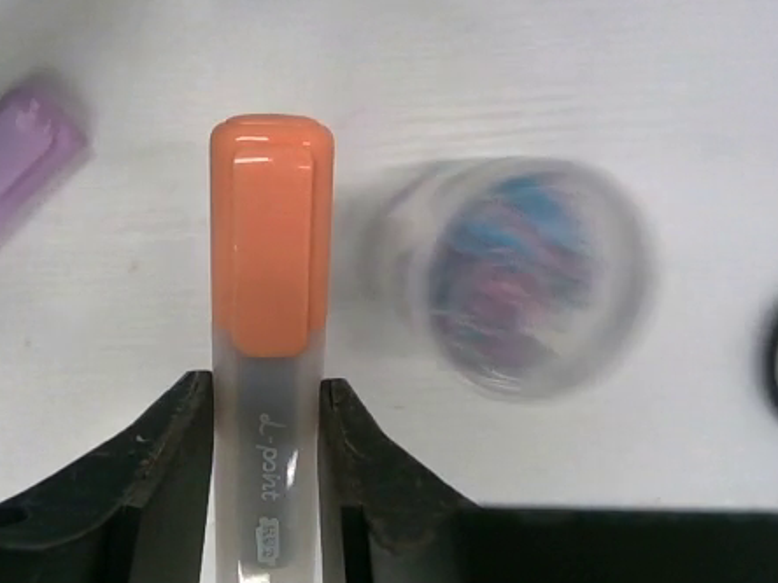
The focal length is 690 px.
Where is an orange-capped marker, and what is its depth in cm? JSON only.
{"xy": [270, 160], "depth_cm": 11.7}
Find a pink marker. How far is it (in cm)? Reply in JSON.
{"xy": [25, 142], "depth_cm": 17.7}
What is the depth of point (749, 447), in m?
0.23
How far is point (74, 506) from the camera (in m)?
0.08
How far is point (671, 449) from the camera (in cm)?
23.3
